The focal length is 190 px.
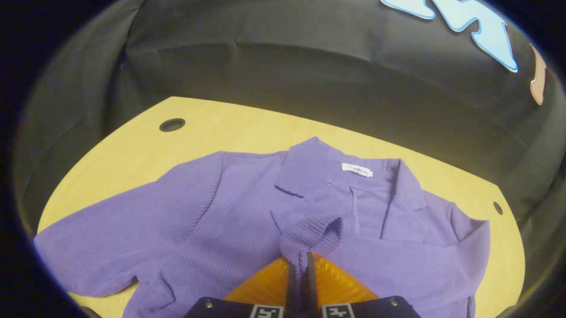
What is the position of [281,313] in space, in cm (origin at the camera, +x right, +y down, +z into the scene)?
(-0.3, 7.5, 5.5)

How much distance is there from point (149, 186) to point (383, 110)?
42.6 centimetres

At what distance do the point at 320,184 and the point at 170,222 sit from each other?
0.603 feet

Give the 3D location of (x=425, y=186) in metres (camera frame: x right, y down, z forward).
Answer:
(0.253, 0.050, 0.266)

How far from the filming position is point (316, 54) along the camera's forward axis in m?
0.312

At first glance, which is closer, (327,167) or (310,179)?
(310,179)

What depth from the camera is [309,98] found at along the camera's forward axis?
37.6 centimetres

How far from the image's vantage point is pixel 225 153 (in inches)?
9.90

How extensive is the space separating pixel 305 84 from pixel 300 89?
17 millimetres

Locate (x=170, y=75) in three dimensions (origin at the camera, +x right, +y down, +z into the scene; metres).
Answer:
(-0.324, -0.277, 0.421)

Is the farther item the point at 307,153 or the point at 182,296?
the point at 307,153

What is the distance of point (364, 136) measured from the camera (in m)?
0.372

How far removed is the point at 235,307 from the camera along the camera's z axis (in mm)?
58

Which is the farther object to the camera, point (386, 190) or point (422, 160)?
point (422, 160)

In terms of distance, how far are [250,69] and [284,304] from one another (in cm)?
43.2

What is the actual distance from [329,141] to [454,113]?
0.990 ft

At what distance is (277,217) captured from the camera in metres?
0.187

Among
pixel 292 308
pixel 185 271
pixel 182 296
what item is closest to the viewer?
pixel 292 308

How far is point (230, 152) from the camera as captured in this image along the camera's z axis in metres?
0.256

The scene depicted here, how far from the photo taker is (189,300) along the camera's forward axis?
0.324 feet

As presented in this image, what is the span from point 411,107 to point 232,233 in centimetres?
40.0

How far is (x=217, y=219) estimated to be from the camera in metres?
0.174

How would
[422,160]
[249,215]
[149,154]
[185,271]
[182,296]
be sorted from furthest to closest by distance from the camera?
[422,160] → [149,154] → [249,215] → [185,271] → [182,296]
